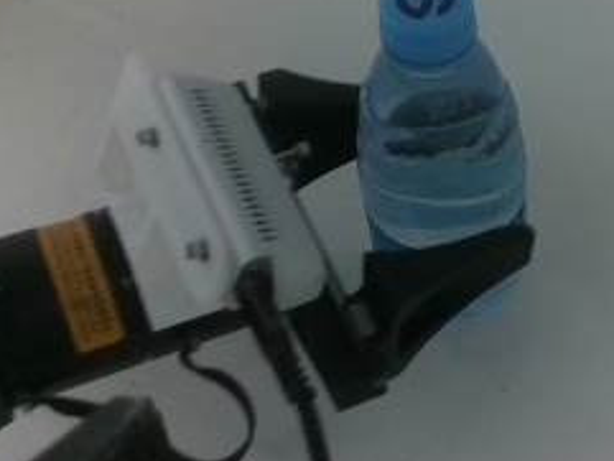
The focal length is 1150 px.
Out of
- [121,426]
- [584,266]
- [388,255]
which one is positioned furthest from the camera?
[584,266]

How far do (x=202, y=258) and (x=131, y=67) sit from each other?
6.9 centimetres

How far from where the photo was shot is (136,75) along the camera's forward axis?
0.362 m

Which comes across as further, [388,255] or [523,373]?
[523,373]

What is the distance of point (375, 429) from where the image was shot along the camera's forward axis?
0.463 m

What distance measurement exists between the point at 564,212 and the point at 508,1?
0.455 feet

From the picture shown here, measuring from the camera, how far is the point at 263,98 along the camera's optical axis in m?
0.418

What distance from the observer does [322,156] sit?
432 millimetres

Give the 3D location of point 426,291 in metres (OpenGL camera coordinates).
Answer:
(0.040, -0.021, -0.384)

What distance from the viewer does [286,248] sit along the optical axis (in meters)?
0.335

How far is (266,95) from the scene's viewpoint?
419mm

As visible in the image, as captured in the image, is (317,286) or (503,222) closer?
(317,286)

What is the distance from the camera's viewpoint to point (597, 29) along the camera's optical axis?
0.575 m

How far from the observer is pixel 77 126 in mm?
573

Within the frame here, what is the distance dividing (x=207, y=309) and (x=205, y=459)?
12.7cm

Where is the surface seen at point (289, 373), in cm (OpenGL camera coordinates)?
(-0.5, -4.2, -34.8)

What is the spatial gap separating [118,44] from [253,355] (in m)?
0.201

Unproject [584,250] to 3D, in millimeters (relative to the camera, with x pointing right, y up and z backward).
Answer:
(122, -9, -499)

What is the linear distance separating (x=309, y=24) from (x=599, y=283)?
0.695 ft

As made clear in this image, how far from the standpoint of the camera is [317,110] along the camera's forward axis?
0.420 m

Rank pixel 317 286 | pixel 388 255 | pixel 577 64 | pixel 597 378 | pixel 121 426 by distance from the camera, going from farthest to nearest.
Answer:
pixel 577 64 → pixel 597 378 → pixel 388 255 → pixel 317 286 → pixel 121 426

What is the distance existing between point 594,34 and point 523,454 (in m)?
0.234

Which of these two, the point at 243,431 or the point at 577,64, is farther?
the point at 577,64
